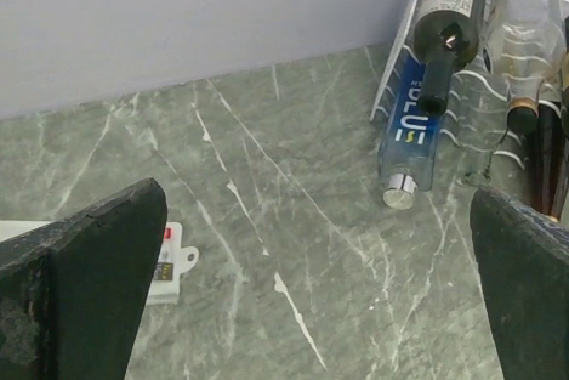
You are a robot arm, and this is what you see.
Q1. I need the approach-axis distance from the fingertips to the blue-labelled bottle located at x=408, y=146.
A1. 26.1 centimeters.

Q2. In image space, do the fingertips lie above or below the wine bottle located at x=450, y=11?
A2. Below.

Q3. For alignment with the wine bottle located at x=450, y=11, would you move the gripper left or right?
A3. Right.

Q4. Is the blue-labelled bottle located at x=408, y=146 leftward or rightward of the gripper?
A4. Right.

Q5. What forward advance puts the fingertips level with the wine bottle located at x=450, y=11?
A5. 36.9 centimeters.

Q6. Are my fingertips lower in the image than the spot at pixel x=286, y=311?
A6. No.

